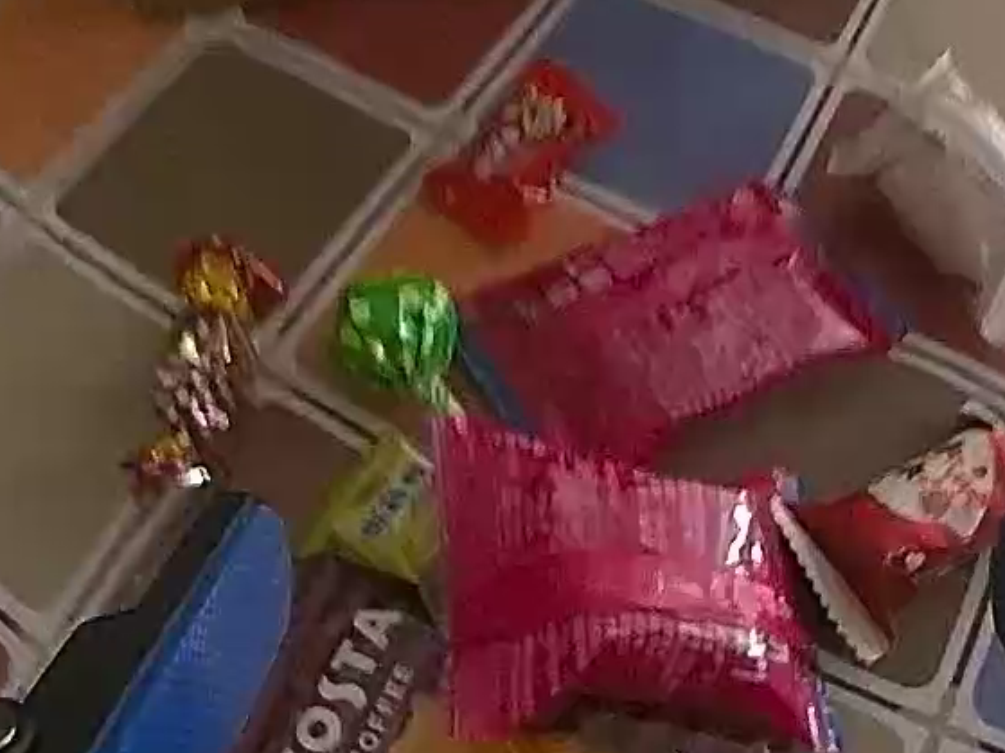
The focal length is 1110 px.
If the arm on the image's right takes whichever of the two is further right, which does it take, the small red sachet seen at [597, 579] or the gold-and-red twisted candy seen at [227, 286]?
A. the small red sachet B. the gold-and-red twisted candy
A
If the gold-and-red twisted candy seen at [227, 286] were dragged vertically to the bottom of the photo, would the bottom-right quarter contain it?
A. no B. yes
A
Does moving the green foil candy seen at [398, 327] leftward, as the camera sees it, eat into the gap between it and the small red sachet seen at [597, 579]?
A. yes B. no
B
